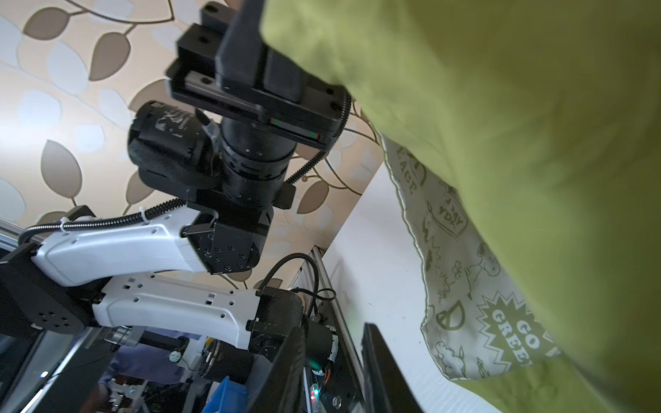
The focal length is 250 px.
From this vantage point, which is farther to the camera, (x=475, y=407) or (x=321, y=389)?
(x=321, y=389)

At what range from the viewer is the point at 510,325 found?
0.648 feet

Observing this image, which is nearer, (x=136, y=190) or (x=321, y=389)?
(x=321, y=389)

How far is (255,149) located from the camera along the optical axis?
0.172 m

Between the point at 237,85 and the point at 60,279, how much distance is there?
32.8cm

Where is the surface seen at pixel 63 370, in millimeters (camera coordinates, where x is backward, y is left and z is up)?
(-635, 667, -381)

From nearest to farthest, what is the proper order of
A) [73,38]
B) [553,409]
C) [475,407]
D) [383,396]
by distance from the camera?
1. [383,396]
2. [553,409]
3. [475,407]
4. [73,38]

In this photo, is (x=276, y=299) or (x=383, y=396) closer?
(x=383, y=396)

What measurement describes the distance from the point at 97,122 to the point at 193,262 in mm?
489

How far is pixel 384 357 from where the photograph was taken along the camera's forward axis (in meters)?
0.074

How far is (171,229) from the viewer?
0.835ft

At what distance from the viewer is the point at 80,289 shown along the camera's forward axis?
306 mm

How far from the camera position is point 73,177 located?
0.539 m

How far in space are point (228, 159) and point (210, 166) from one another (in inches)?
0.87

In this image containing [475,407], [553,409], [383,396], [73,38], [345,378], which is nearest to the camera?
[383,396]

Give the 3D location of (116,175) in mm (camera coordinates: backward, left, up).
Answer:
(-556, 482, 66)

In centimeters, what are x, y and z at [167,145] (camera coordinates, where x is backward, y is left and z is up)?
(-19.2, 12.7, 4.5)

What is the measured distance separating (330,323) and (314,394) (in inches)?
4.10

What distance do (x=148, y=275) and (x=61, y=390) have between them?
0.610m

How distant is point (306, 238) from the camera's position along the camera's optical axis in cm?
70.3

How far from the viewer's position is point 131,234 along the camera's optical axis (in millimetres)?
263

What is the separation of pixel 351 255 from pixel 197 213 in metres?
0.341

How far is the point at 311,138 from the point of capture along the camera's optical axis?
0.157 m
